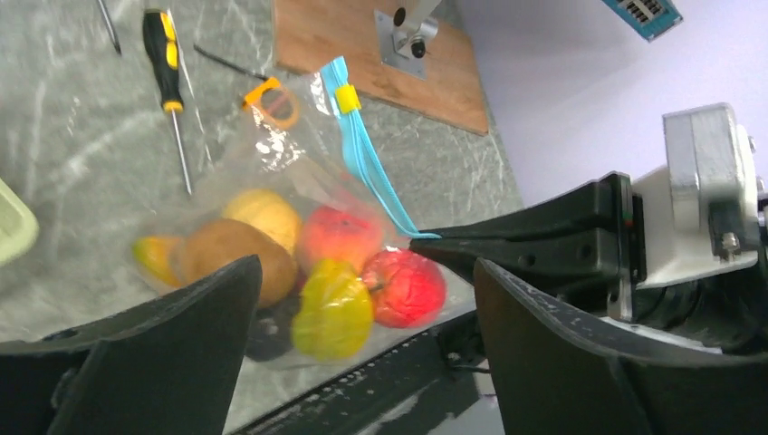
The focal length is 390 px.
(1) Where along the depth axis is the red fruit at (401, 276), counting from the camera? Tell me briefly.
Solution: About 0.292 m from the camera.
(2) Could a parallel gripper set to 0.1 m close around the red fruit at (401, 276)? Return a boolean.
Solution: true
